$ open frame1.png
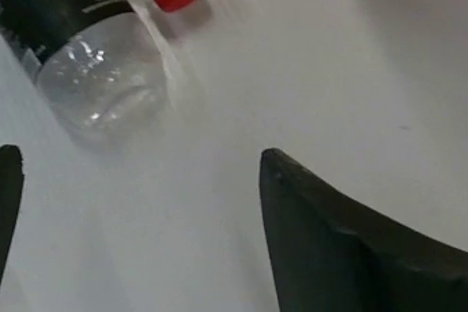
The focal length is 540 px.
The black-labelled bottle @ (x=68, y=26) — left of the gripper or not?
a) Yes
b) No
a
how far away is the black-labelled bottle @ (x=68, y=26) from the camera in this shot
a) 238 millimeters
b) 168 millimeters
a
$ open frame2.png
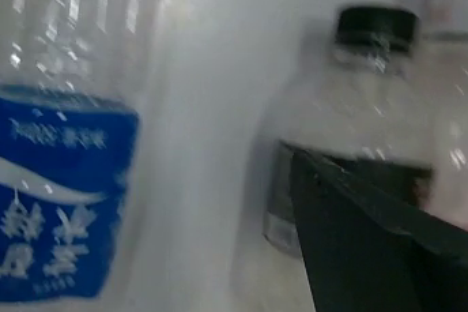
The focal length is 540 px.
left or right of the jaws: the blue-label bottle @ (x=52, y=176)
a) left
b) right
a
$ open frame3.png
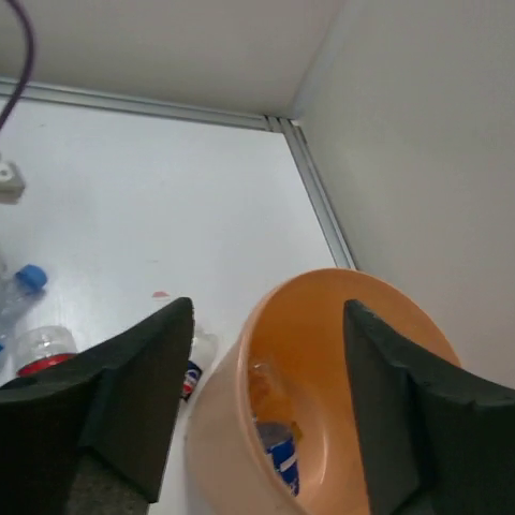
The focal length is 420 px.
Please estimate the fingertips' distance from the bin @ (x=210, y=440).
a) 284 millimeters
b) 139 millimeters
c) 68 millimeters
a
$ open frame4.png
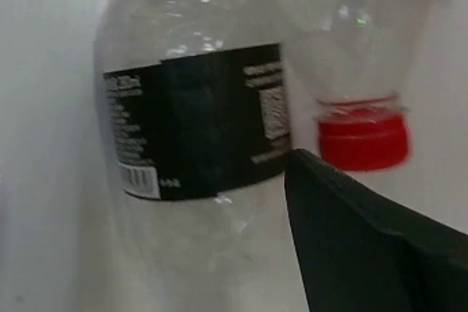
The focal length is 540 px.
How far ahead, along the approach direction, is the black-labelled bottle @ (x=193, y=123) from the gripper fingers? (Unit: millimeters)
15 millimeters
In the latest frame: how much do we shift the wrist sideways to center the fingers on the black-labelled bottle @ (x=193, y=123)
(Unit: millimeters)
right: 16 millimeters
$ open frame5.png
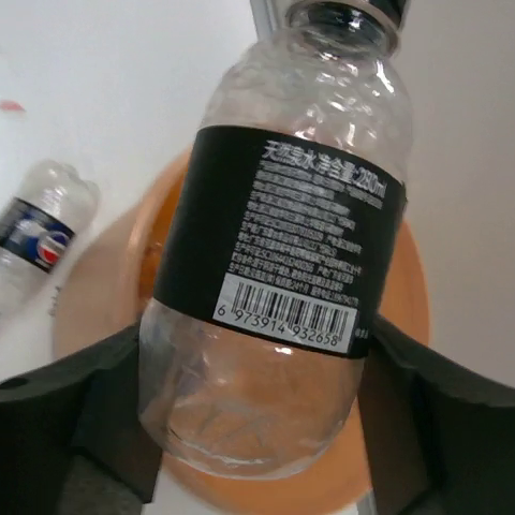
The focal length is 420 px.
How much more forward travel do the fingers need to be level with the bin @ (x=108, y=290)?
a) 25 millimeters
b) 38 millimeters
b
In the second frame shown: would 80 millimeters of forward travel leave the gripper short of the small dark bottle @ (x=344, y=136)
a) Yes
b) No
b
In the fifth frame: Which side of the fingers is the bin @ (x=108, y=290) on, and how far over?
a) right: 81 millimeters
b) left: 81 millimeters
b
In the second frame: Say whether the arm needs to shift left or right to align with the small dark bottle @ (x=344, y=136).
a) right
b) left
a
